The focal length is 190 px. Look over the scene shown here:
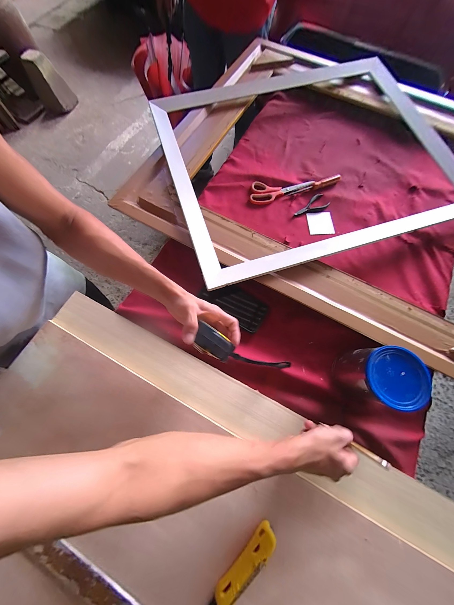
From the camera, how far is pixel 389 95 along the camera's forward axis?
1.978 feet

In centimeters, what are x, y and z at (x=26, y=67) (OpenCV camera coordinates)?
(-156.3, -183.0, 150.3)

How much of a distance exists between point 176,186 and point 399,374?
2.038ft

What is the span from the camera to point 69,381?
391 millimetres

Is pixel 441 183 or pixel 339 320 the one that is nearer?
pixel 339 320

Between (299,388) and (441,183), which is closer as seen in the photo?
(299,388)

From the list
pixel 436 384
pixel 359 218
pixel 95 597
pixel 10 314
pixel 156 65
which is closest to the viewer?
pixel 10 314

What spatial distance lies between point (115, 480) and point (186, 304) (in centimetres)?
21.0

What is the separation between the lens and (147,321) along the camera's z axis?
1.446ft

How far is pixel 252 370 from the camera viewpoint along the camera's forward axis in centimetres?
41.8

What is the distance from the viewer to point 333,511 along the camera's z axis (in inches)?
13.46

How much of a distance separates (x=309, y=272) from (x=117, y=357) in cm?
47.7

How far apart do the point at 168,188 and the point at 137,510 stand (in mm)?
607

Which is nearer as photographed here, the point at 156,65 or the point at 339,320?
the point at 339,320

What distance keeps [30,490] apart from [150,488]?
4.13 inches

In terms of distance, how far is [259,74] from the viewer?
64.3 centimetres

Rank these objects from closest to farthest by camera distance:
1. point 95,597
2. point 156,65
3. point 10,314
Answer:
point 10,314
point 95,597
point 156,65

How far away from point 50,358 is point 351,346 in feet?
2.107

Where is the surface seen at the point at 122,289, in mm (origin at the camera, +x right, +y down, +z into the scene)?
(-690, -87, 1267)

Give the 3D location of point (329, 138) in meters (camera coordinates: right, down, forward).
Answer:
(0.351, -0.562, 0.660)

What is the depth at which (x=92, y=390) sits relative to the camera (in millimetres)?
389

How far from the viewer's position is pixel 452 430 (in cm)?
108.8

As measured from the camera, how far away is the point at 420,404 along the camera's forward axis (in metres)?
0.315
